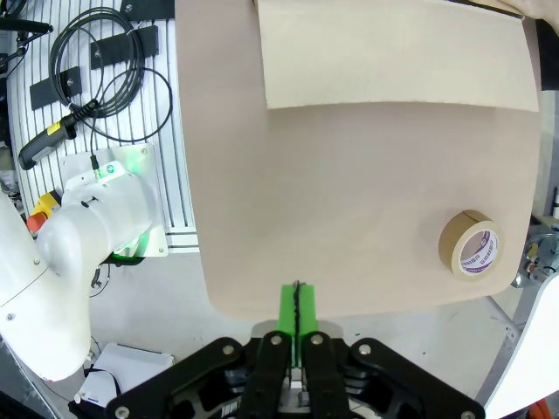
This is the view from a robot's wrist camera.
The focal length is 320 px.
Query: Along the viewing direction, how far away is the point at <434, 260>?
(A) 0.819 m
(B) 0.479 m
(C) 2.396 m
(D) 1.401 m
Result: B
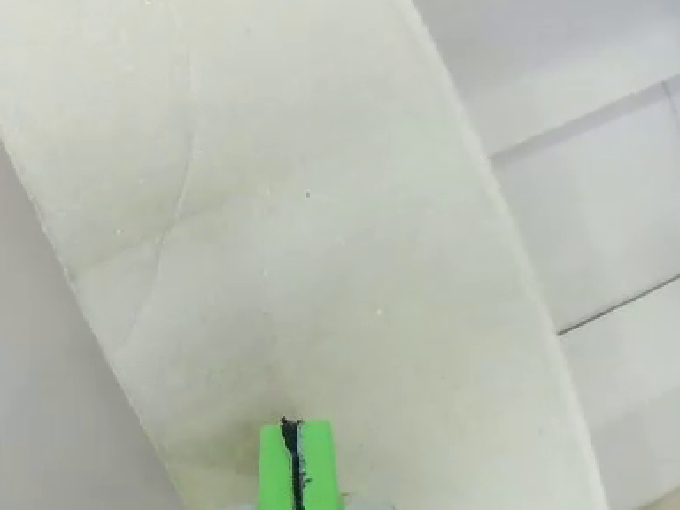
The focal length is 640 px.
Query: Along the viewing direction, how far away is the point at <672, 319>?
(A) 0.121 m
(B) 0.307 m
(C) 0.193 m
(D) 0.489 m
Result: B
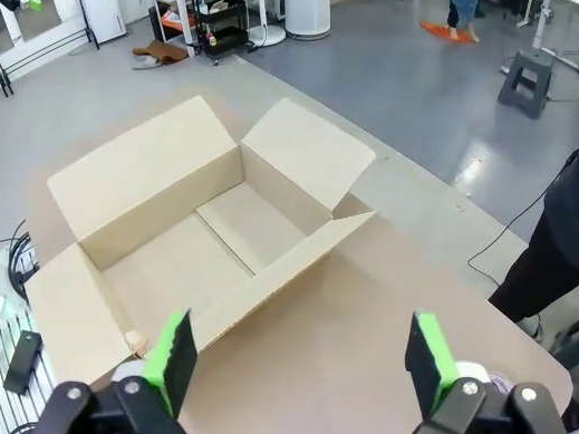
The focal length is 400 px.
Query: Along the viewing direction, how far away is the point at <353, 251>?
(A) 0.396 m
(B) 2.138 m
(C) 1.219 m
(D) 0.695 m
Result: D
